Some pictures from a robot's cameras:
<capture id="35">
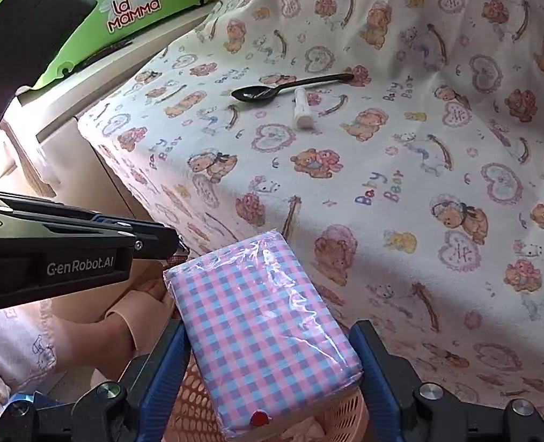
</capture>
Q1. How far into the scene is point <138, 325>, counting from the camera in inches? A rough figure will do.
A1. 21 inches

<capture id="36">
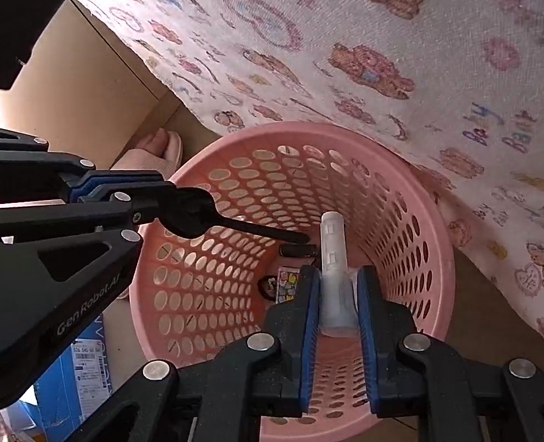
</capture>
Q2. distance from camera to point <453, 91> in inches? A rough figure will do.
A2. 3 inches

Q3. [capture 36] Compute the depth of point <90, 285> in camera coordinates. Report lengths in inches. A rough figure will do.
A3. 3 inches

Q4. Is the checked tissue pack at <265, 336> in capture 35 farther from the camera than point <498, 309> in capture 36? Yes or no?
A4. no

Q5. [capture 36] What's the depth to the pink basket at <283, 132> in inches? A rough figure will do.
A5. 10 inches

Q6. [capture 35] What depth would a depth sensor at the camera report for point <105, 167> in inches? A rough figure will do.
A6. 18 inches

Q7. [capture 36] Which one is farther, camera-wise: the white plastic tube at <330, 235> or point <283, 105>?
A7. point <283, 105>

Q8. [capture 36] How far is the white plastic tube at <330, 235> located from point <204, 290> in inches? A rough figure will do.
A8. 10 inches

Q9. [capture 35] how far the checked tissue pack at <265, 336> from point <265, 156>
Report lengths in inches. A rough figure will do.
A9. 6 inches

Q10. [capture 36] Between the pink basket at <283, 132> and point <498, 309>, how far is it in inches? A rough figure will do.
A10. 13 inches

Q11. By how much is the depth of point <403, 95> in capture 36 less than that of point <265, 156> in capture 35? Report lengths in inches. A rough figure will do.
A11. 5 inches

